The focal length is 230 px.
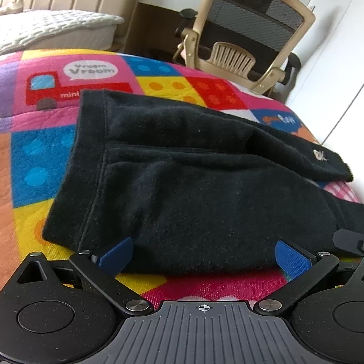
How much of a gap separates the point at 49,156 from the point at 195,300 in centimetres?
18.6

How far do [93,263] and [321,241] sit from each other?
222mm

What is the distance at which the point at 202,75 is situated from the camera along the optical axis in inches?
16.64

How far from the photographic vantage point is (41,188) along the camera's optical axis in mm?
171

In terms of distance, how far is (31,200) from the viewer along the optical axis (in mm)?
161

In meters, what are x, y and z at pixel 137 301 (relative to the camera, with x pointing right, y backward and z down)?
(-0.015, -0.064, 0.038)

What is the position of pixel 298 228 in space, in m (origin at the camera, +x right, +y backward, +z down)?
(0.124, -0.216, 0.050)

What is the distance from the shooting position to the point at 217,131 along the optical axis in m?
0.258

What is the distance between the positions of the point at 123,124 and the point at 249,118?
0.803ft

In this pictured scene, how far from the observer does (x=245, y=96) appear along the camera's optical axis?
0.429 m

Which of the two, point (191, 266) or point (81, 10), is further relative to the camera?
point (81, 10)

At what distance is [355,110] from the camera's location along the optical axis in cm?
48.3

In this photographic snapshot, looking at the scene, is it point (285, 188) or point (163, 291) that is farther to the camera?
point (285, 188)

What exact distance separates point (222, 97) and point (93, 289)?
38.9cm

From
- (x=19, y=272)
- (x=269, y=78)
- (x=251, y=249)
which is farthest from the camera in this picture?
(x=269, y=78)

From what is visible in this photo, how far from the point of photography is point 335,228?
233mm

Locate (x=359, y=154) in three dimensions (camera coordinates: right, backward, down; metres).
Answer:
(0.455, -0.448, -0.075)

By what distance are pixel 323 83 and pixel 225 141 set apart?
2.341 feet

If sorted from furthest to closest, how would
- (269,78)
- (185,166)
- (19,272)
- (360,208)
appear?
(269,78) > (360,208) > (185,166) > (19,272)

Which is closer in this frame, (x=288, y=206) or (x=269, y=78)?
(x=288, y=206)

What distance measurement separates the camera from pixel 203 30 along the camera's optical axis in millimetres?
856

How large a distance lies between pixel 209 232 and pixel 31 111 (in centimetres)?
24.8

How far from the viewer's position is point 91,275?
3.05 inches
